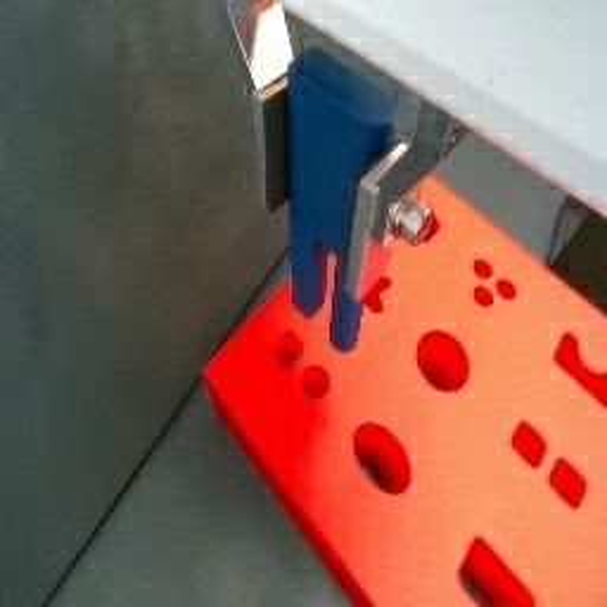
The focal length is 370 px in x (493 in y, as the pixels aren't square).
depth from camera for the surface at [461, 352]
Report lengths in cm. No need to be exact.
26 cm, roughly.
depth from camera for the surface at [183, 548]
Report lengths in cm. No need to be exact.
24 cm, roughly.
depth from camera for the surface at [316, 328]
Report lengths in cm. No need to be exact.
25 cm, roughly.
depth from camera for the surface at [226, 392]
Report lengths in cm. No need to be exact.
23 cm, roughly.
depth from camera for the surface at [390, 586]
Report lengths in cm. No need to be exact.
19 cm, roughly.
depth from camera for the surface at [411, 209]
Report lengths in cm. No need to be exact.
11 cm, roughly.
